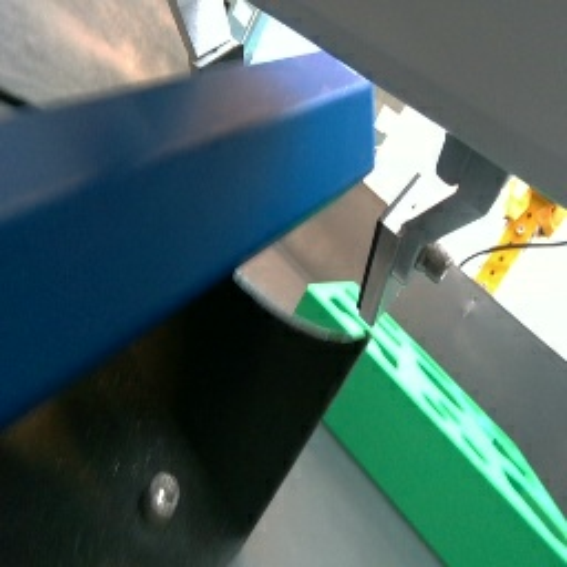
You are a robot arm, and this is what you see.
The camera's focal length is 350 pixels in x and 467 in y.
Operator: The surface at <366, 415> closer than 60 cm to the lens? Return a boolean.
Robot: True
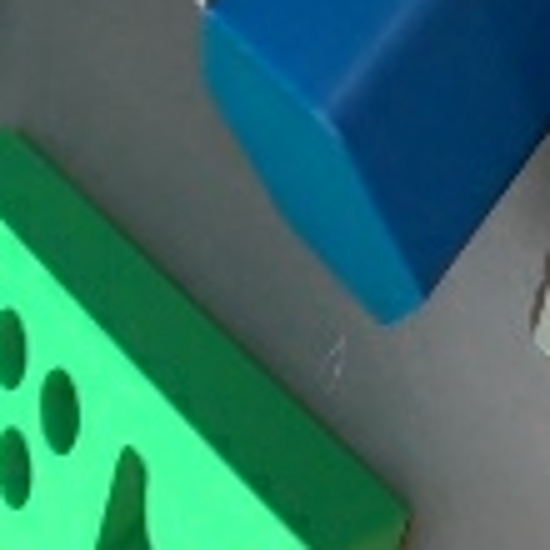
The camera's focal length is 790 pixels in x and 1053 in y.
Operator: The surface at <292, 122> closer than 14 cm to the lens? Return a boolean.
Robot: True
